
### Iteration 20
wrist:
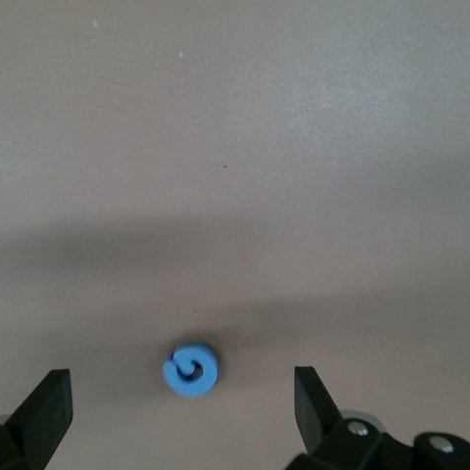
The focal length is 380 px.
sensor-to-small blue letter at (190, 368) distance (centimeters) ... 23

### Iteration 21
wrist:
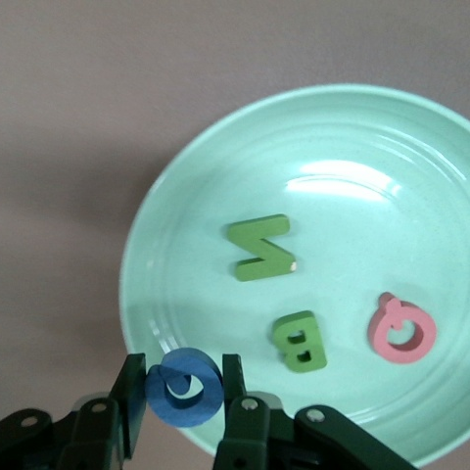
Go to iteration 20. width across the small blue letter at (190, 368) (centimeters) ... 3
